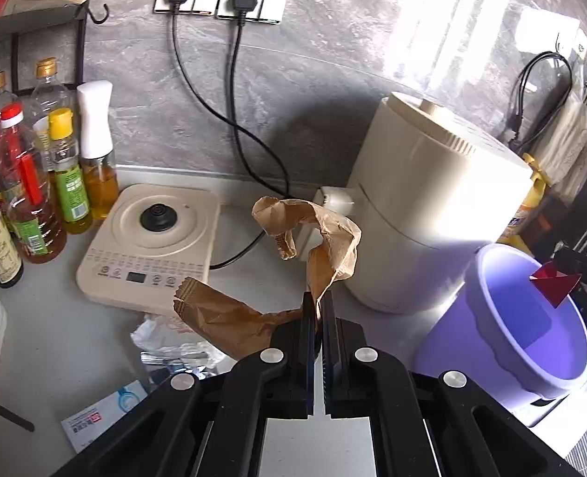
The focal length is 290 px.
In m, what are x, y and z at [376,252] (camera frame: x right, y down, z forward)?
(0.098, 0.017, 0.330)

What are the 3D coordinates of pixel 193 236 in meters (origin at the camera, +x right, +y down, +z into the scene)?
(-0.136, -0.002, 0.372)

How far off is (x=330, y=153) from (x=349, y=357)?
0.423 meters

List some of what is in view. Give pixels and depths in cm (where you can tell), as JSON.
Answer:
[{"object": "crumpled brown paper bag", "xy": [340, 246], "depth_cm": 11.5}, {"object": "table", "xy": [59, 349]}]

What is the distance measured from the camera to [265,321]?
0.444 feet

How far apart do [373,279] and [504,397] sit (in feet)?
0.704

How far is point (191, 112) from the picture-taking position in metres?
0.381

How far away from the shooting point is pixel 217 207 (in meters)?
0.430

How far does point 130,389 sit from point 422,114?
39.5 centimetres

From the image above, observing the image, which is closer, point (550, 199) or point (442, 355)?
point (442, 355)

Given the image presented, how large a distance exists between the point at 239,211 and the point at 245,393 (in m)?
0.433

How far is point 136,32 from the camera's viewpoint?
10.91 inches

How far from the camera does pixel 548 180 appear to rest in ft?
1.502

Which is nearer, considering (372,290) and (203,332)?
(203,332)

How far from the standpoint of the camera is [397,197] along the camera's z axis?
29.0cm

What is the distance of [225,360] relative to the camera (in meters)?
0.281

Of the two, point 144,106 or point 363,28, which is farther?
point 144,106

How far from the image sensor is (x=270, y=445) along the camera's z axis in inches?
8.88
